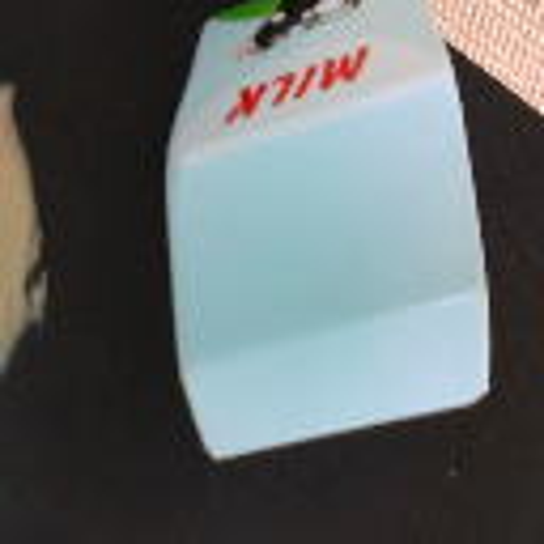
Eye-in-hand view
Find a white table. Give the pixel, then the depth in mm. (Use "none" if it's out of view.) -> none
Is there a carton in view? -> Yes
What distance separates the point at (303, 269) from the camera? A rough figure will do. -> About 79 millimeters
